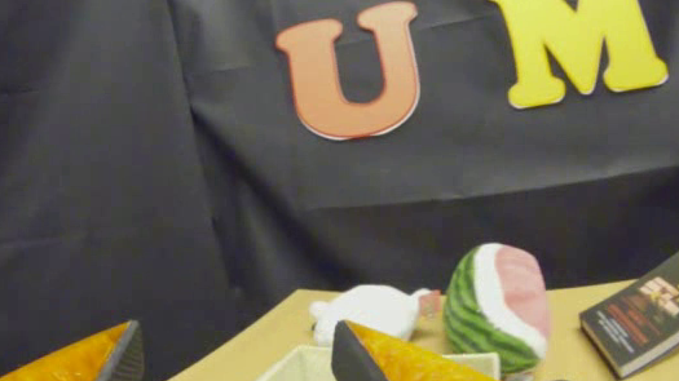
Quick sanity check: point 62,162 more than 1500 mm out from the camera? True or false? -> false
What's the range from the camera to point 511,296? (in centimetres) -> 48.0 cm
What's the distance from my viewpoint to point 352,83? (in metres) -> 0.880 m
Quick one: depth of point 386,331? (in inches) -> 20.6 in
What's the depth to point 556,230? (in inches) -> 30.6 in
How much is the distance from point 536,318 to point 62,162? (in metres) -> 0.879 m
